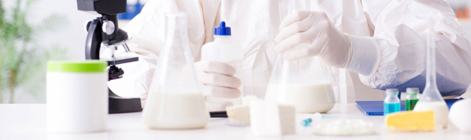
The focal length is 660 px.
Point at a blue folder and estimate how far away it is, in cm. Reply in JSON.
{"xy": [379, 106], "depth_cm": 128.7}
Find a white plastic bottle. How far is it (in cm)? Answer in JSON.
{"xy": [224, 56], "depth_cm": 122.4}
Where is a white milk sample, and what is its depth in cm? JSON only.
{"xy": [303, 96], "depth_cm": 115.5}
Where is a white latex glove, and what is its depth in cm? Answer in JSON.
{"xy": [314, 39], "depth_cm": 134.8}
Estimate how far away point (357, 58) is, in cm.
147.3
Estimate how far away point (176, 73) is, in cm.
99.4
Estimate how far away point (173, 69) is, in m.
0.993
